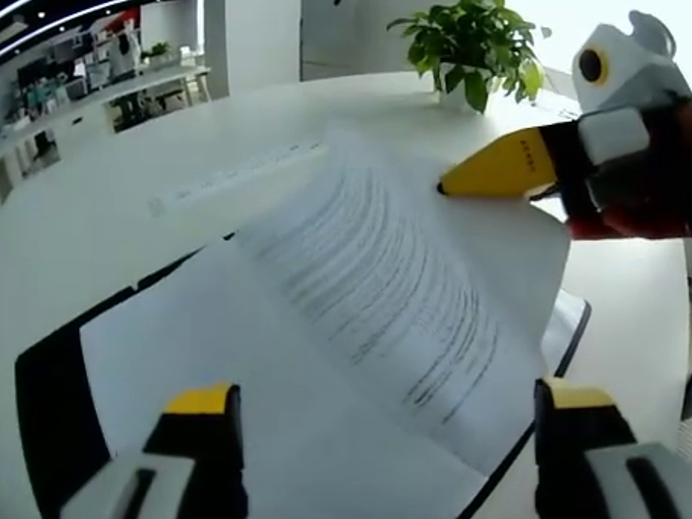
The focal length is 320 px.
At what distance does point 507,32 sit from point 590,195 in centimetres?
70.0

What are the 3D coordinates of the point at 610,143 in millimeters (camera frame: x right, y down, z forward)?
(105, -46, 90)

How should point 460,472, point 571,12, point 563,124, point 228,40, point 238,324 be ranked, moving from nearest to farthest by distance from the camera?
point 563,124
point 460,472
point 238,324
point 571,12
point 228,40

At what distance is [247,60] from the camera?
2.23m

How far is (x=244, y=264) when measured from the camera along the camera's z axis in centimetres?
27.4

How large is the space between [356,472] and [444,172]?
16.1cm

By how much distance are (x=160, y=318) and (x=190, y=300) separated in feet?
0.11

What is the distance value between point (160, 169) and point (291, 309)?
1.336 feet

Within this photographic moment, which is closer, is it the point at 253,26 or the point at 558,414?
the point at 558,414

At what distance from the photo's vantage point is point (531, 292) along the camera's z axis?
0.392 feet

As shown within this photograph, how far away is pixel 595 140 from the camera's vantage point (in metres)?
0.09

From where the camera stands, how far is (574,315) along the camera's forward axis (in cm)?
21.7

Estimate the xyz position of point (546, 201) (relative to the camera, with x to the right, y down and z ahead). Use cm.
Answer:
(27.4, -7.8, 37.4)

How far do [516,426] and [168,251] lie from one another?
34.5cm

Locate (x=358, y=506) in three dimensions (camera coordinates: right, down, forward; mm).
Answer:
(1, 132, 134)

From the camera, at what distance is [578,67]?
0.14m

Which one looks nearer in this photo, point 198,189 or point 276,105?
point 198,189

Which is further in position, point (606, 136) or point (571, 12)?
point (571, 12)

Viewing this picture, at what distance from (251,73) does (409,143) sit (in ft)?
8.08

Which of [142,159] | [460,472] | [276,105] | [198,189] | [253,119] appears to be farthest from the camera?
[276,105]

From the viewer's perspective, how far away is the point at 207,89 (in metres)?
2.50

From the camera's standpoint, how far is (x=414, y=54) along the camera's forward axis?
69.1cm

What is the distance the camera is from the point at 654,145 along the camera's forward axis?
3.17 inches
